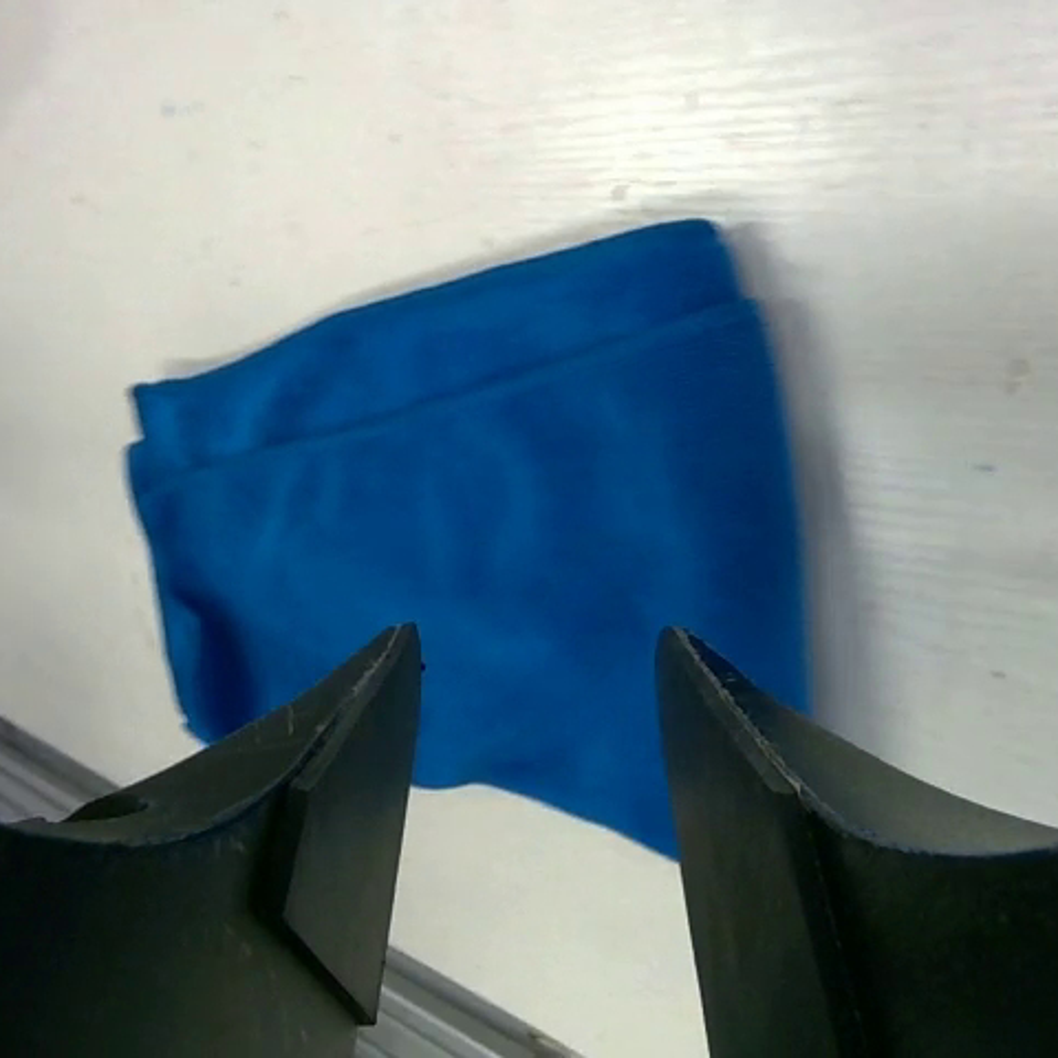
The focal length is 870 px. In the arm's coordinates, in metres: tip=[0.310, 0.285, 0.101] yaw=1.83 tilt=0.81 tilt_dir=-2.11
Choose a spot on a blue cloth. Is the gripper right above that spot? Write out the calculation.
Blue cloth: at (523, 461)
Where the gripper would land: (735, 530)
Gap right in the image ≈ -0.063 m
Gap up in the image ≈ 0.008 m
Image right, in the arm's axes = (cos(yaw), sin(yaw)) = (cos(1.83), sin(1.83)) = (-0.256, 0.967)
Image up, in the arm's axes = (-sin(yaw), cos(yaw)) = (-0.967, -0.256)
Move = gap right × image right + gap up × image up = -0.063 × (-0.256, 0.967) + 0.008 × (-0.967, -0.256) = (0.008, -0.063) m
Goal = tip + move = (0.310, 0.285) + (0.008, -0.063) = (0.318, 0.222) m
Length of the move = √(0.008² + (-0.063)²) = 0.064 m
Lined up (within 0.02 m)? 0.064 ≥ 0.02, so no
